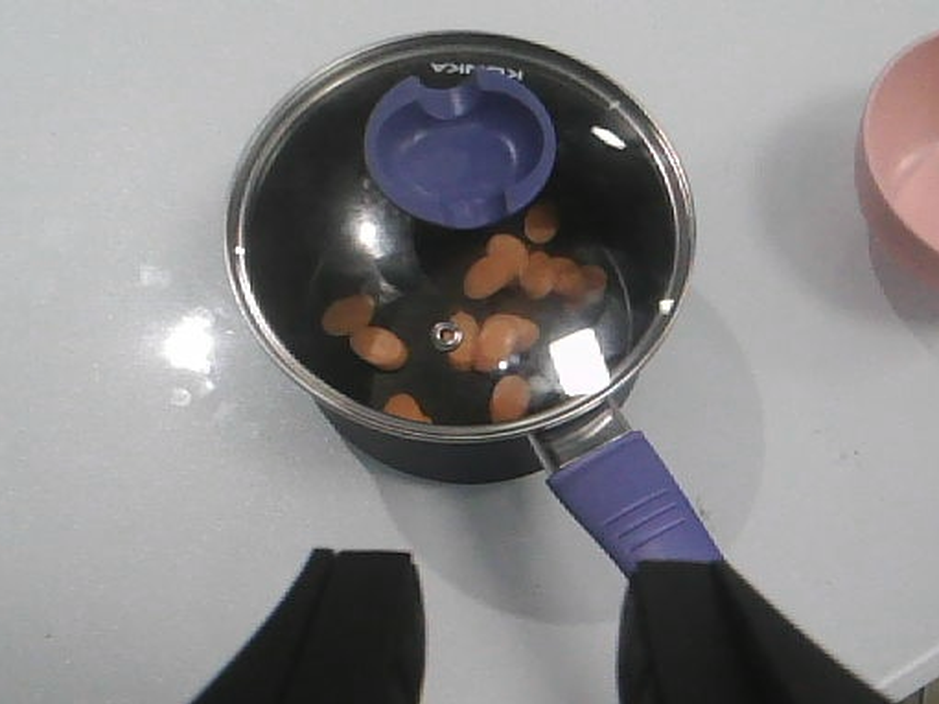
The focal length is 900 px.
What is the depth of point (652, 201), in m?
0.346
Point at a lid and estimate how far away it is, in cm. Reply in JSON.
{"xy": [463, 216], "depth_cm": 28.1}
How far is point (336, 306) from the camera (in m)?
0.388
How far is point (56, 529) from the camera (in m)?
0.377
